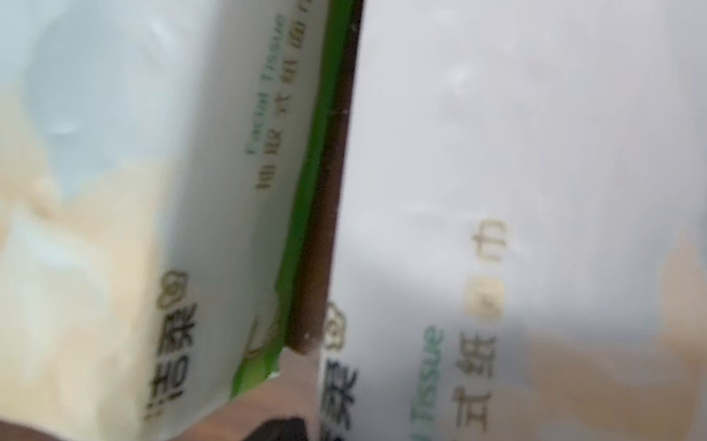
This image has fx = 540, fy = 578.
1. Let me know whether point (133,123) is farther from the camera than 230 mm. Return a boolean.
False
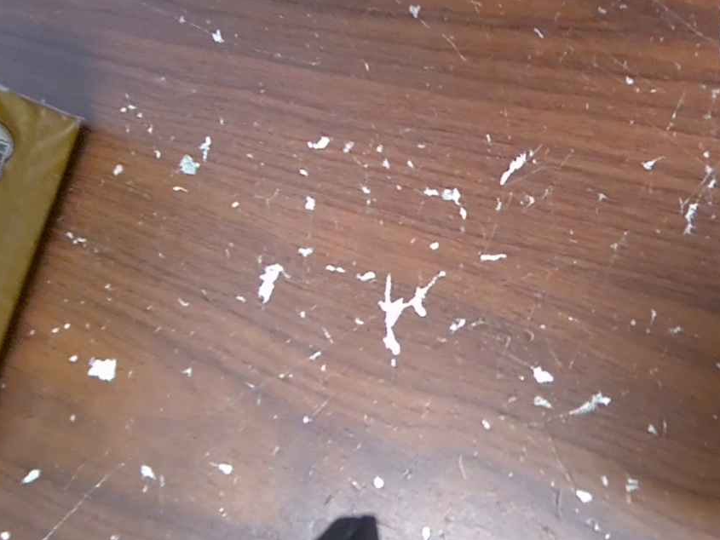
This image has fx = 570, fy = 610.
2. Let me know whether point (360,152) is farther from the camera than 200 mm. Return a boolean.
True
